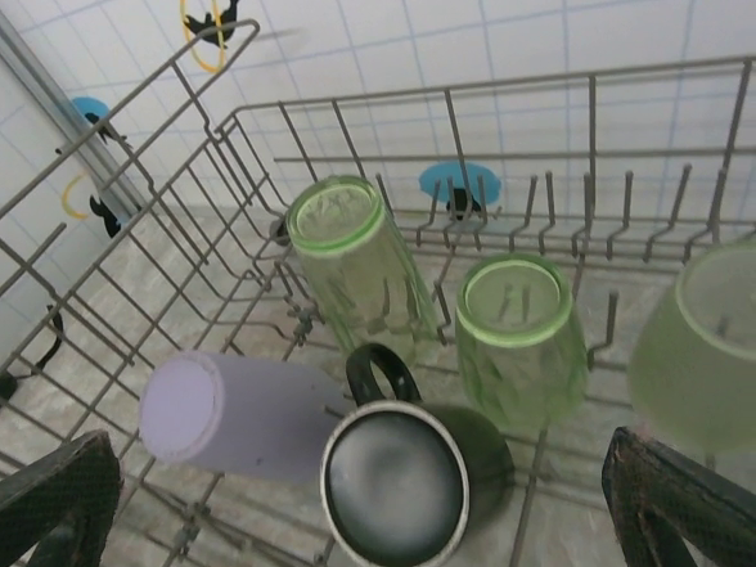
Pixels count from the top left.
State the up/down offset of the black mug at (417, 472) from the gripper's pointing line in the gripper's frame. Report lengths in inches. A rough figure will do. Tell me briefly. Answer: A correction of 5 inches down.
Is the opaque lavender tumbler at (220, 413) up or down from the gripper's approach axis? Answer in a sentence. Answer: The gripper should go down.
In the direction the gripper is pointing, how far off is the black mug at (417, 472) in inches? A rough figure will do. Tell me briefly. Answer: Around 4 inches to go.
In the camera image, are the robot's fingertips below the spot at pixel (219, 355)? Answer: Yes.
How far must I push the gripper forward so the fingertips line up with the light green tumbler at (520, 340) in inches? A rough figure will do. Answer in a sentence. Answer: I'd say 6 inches.
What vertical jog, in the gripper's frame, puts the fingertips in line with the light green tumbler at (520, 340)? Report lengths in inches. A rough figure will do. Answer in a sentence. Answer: It's 3 inches down.
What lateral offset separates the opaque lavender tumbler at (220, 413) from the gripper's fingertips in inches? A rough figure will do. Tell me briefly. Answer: Approximately 3 inches left.
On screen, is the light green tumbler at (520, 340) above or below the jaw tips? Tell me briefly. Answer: In the shot, the light green tumbler at (520, 340) is above the jaw tips.
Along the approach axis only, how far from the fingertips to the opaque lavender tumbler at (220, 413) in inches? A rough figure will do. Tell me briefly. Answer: Approximately 5 inches.
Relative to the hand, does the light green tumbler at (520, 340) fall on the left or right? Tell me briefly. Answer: Right.
